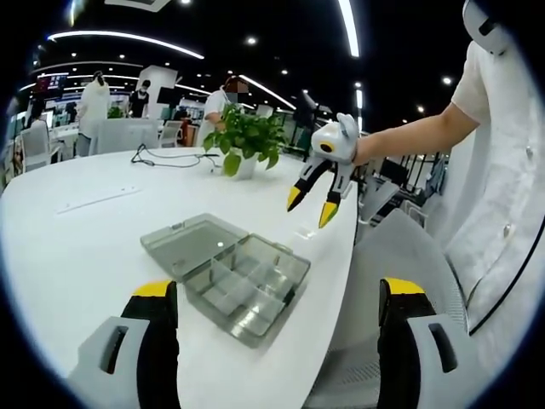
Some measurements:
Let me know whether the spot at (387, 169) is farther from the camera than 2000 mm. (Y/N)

Y

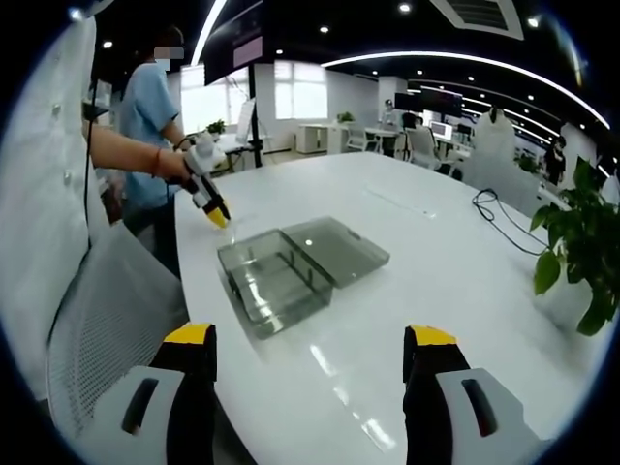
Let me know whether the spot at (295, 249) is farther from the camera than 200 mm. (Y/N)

Y

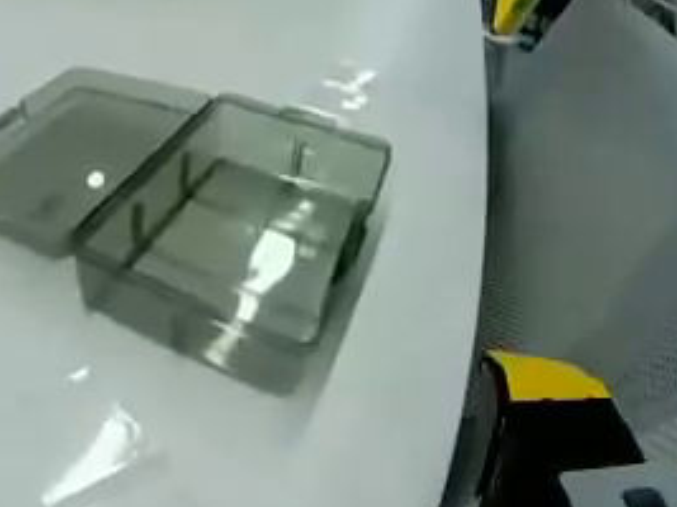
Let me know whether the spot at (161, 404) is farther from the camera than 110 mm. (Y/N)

Y

